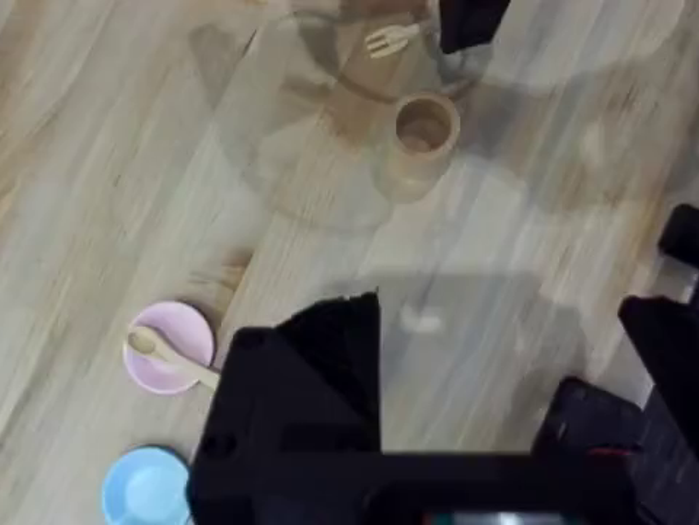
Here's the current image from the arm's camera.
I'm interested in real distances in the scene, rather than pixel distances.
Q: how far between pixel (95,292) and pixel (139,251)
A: I get 5.3 centimeters.
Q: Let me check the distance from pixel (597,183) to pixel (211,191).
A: I'd say 34.3 centimeters.
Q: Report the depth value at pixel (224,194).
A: About 48.7 centimeters.
